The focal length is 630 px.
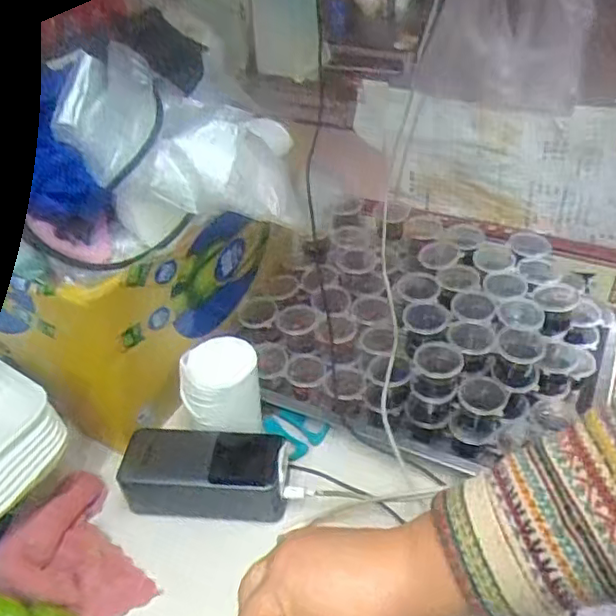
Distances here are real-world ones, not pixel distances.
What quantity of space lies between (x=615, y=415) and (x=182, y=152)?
12.24 inches

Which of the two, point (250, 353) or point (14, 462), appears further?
point (250, 353)

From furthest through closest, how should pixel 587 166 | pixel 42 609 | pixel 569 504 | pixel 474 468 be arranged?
pixel 587 166, pixel 474 468, pixel 42 609, pixel 569 504

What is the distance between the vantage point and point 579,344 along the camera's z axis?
23.34 inches

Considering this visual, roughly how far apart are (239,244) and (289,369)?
13.9 centimetres

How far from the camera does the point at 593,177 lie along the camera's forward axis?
0.597 m

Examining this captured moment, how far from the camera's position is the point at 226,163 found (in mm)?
436

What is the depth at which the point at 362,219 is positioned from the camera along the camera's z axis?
0.678 meters

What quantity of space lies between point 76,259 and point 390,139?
0.346 metres

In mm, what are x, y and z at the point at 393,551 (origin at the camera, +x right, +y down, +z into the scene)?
(44, 124, 319)

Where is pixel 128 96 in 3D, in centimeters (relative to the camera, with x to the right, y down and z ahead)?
(-12.9, -15.2, 44.9)

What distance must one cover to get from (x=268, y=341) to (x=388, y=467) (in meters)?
0.164

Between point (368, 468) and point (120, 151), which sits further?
point (368, 468)

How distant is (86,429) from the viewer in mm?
558

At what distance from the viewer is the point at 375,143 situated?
0.661m

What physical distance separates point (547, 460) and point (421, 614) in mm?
98

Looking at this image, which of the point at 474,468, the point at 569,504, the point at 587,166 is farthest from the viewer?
the point at 587,166

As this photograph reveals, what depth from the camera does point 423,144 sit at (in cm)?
64.2

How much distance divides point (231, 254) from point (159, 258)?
85 mm

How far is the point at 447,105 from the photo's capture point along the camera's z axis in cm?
59.5

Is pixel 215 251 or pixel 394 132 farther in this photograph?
pixel 394 132

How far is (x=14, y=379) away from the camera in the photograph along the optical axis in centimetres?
47.7

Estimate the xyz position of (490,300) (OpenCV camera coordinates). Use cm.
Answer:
(16.1, -0.7, 55.2)
